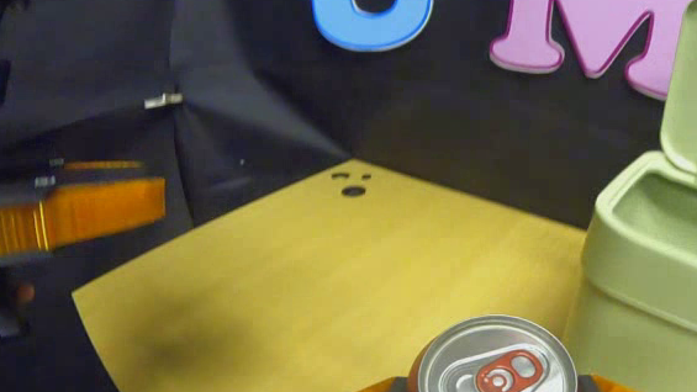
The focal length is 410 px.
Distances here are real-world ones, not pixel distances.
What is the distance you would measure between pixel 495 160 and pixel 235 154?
60.7 cm

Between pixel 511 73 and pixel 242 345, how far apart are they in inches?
22.78

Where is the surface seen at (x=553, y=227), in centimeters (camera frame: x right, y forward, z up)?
(36.9, 64.8, -6.4)

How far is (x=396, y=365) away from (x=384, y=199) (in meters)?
0.443

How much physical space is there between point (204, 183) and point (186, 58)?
0.330 meters

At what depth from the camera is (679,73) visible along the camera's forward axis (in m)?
0.244

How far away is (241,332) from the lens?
482 millimetres

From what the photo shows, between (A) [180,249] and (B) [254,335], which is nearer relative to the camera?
(B) [254,335]

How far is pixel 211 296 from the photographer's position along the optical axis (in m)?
0.554

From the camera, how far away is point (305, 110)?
0.921 m

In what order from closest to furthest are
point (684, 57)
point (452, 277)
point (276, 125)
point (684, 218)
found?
point (684, 57) → point (684, 218) → point (452, 277) → point (276, 125)

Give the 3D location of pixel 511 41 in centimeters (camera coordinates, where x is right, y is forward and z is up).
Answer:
(22.2, 51.3, 26.8)

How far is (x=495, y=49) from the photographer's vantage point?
0.540 m

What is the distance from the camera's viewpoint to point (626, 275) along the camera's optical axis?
17.1 centimetres

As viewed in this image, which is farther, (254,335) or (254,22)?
(254,22)

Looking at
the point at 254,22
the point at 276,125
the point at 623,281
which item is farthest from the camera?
the point at 276,125

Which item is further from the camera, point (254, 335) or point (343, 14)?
point (343, 14)

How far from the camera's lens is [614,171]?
0.509 m

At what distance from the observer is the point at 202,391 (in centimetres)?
39.1

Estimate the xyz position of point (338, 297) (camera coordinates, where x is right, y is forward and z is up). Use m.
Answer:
(-0.019, 0.535, -0.156)

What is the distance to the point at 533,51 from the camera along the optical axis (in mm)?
499

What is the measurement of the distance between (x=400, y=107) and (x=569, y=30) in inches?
14.22

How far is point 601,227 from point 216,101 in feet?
2.811
